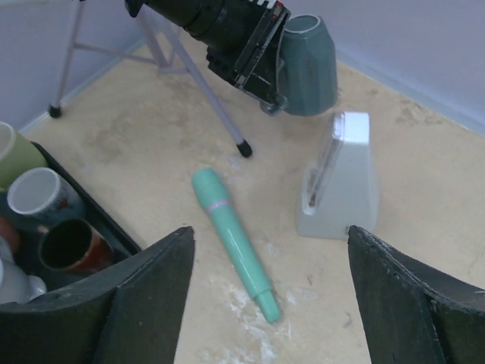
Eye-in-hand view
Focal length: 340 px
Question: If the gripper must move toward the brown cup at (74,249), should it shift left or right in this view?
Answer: left

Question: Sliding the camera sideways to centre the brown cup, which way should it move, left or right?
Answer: left

